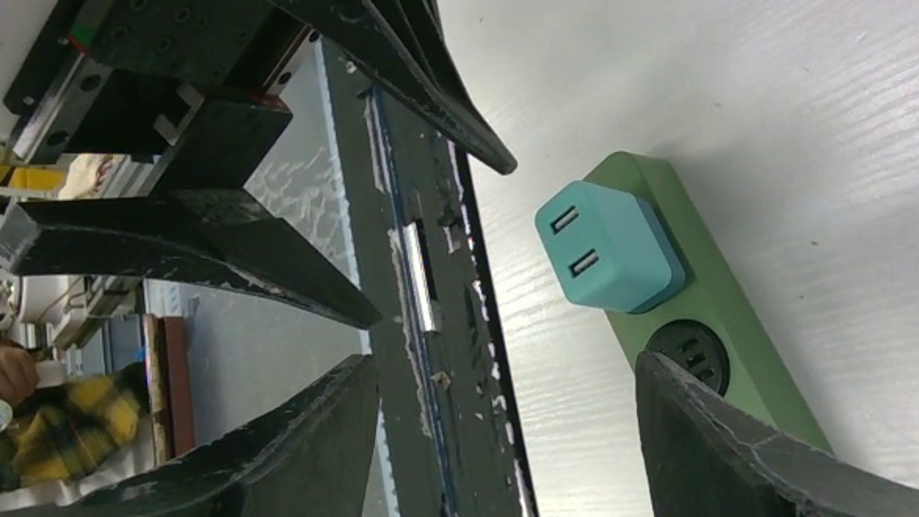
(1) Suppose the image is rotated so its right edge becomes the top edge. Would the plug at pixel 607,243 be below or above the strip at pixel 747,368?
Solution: below
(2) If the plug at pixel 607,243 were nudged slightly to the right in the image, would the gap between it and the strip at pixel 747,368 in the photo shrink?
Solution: yes
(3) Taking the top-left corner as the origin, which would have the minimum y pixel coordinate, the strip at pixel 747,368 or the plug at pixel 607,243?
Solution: the plug
